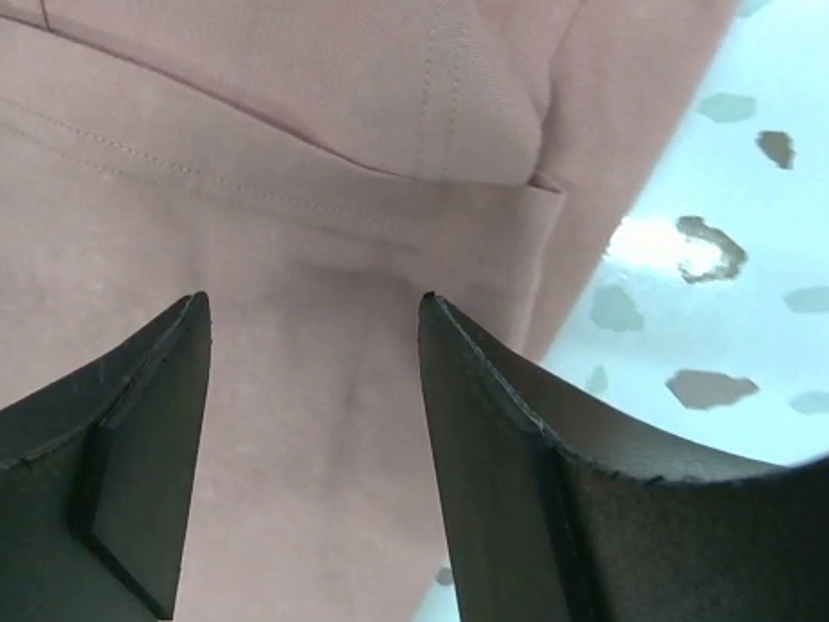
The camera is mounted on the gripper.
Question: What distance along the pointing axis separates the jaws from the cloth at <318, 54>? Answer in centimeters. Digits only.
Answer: 4.9

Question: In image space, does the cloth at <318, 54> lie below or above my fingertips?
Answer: Above.

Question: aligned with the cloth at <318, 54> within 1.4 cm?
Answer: No.

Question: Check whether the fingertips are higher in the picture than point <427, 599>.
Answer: Yes.

